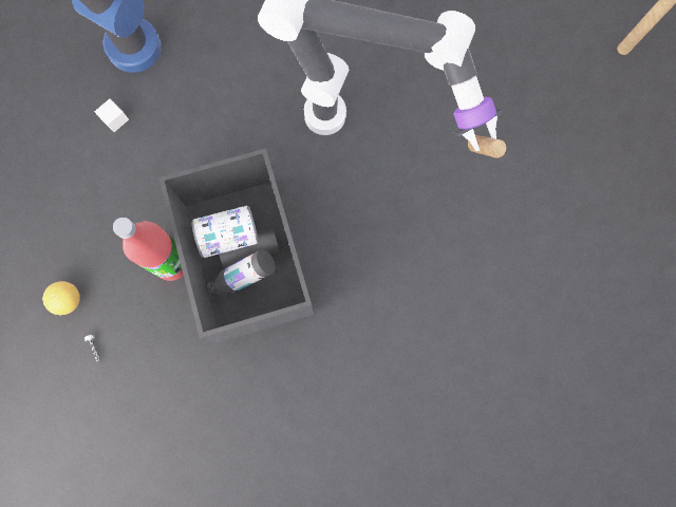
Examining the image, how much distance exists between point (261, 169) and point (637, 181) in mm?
797

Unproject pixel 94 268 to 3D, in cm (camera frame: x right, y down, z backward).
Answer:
(-49.5, 3.1, -121.6)

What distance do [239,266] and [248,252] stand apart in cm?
5.7

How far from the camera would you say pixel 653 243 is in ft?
4.11

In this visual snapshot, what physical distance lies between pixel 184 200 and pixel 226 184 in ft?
0.31

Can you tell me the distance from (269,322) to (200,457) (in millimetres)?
299

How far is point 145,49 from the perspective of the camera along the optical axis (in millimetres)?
1276

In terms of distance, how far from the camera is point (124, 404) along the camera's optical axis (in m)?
1.17

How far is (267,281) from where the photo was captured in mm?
1216

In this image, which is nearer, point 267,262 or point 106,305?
point 267,262

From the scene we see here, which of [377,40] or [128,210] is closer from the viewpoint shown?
[377,40]

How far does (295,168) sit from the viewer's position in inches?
49.91

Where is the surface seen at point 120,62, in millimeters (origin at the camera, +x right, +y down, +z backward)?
(-460, -404, -1269)

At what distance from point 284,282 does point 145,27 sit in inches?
24.69

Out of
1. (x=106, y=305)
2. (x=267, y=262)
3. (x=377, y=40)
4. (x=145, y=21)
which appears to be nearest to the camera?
(x=377, y=40)

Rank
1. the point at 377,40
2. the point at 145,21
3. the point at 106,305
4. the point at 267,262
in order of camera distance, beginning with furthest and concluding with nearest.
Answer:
the point at 145,21
the point at 106,305
the point at 267,262
the point at 377,40

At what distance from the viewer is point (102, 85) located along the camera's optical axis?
1.29 m

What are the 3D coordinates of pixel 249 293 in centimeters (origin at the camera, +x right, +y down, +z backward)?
(-17.8, 8.0, -121.1)

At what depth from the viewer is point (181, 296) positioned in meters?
1.21

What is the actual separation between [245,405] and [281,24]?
0.70 meters

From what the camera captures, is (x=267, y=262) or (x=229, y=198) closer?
(x=267, y=262)

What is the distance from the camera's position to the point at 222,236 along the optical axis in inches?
42.72

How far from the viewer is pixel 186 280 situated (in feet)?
3.43
